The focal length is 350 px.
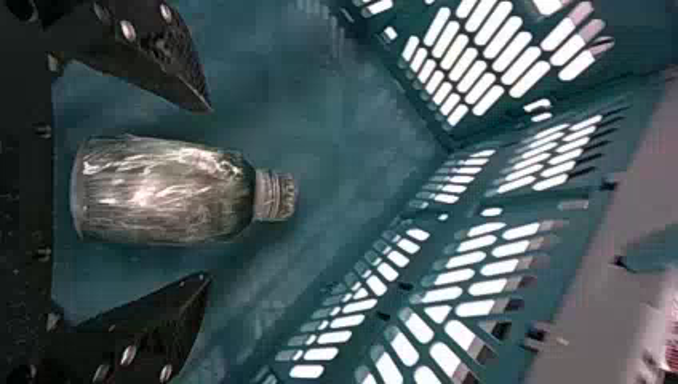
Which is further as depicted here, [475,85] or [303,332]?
[475,85]

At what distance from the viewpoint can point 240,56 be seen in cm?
30.6

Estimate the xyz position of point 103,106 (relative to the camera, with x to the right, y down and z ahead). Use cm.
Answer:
(-17.8, -6.2, 25.3)

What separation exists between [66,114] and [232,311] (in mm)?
188

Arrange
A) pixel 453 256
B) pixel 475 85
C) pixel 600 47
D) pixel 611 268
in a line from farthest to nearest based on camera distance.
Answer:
pixel 475 85
pixel 600 47
pixel 453 256
pixel 611 268

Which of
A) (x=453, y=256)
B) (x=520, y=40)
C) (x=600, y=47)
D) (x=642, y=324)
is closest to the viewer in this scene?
(x=642, y=324)

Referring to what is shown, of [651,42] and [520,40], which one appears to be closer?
[651,42]

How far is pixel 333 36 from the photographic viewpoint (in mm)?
353

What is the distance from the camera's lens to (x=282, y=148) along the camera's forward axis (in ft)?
1.021

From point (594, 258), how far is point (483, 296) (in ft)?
0.168

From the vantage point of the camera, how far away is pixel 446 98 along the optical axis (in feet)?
1.169

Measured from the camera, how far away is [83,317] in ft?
0.777

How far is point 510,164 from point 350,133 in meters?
0.150

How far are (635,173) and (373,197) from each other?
213 mm

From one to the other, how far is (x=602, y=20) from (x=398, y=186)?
206 mm

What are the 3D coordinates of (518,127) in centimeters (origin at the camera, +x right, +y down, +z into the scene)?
(15.7, -5.7, 31.1)

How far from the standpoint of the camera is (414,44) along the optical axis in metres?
0.338

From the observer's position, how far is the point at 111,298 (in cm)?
24.4

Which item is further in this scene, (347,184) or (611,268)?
(347,184)

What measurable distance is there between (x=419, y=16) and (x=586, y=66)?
0.466ft

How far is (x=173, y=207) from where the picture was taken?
7.81 inches

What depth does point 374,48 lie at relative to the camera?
373 mm

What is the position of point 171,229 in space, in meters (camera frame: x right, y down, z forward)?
(-0.101, 0.023, 0.202)
